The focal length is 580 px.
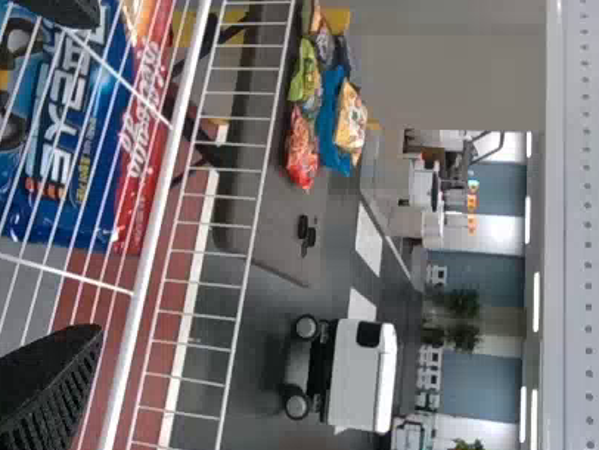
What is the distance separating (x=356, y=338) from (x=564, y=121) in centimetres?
383.2

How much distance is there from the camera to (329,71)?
5.327 ft

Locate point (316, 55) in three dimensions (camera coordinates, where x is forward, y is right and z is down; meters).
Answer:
(1.514, 0.045, -0.452)

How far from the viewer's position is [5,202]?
18.56 inches

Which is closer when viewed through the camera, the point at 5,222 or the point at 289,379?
the point at 5,222

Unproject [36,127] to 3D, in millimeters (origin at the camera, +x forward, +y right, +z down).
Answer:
(474, -212, -79)

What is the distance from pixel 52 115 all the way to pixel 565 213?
422 mm

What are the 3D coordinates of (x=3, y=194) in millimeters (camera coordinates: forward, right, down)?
(470, -233, -25)

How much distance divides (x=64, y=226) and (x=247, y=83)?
0.800 meters

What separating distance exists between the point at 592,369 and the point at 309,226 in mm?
1296

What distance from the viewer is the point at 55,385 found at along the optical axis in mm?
132

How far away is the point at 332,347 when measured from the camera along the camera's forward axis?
4317mm

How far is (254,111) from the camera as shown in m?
1.248

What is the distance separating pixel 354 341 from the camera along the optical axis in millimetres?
4191

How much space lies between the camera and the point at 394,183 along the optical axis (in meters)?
6.894

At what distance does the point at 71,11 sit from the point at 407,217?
7.223 meters

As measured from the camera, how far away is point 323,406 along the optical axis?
4286 mm

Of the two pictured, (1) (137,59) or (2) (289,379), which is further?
(2) (289,379)

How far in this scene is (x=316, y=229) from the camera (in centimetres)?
176.8

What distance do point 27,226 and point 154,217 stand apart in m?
0.108
